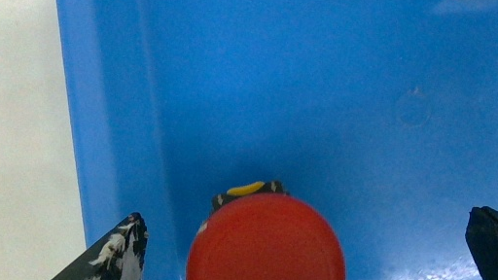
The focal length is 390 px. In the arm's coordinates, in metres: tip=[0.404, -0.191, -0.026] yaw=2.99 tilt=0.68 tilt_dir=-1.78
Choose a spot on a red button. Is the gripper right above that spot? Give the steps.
Red button: at (266, 276)
Spot straight below the gripper: (311, 226)
Gap right in the image ≈ -0.011 m
Gap up in the image ≈ -0.012 m
Image right, in the arm's axes = (cos(yaw), sin(yaw)) = (cos(2.99), sin(2.99)) = (-0.989, 0.151)
Image up, in the arm's axes = (-sin(yaw), cos(yaw)) = (-0.151, -0.989)
Move = gap right · image right + gap up · image up = -0.011 · (-0.989, 0.151) + (-0.012) · (-0.151, -0.989) = (0.013, 0.010) m
New position = tip + move = (0.404, -0.191) + (0.013, 0.010) = (0.417, -0.181) m
Distance to move = √(0.013² + 0.010²) = 0.016 m
Lined up (within 0.02 m)? 0.016 < 0.02, so yes
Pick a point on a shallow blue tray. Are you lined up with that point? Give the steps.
Shallow blue tray: at (277, 40)
Spot straight below the gripper: (311, 226)
Gap right in the image ≈ -0.004 m
Gap up in the image ≈ 0.078 m
Image right, in the arm's axes = (cos(yaw), sin(yaw)) = (cos(2.99), sin(2.99)) = (-0.989, 0.151)
Image up, in the arm's axes = (-sin(yaw), cos(yaw)) = (-0.151, -0.989)
Move = gap right · image right + gap up · image up = -0.004 · (-0.989, 0.151) + 0.078 · (-0.151, -0.989) = (-0.008, -0.078) m
New position = tip + move = (0.404, -0.191) + (-0.008, -0.078) = (0.396, -0.269) m
Distance to move = √((-0.008)² + (-0.078)²) = 0.078 m
Lined up (within 0.02 m)? 0.078 ≥ 0.02, so no
